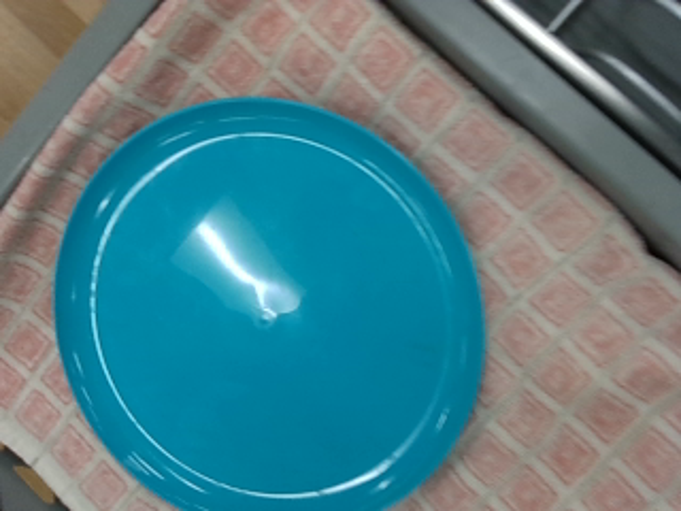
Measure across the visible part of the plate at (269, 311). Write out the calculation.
Physical span ≈ 17.5 cm
Opposite edges: (56, 304), (479, 304)
Span in the image = 479 - 56 = 423 px
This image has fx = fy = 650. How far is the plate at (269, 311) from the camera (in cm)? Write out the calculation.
Depth = focal length * physical span / span in the image = 650 * 17.5 / 423 = 26.9 cm
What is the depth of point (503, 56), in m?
0.226
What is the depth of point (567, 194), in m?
0.238
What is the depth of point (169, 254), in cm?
27.1
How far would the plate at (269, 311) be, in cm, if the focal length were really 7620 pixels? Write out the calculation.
Depth = focal length * physical span / span in the image = 7620 * 17.5 / 423 = 315.2 cm
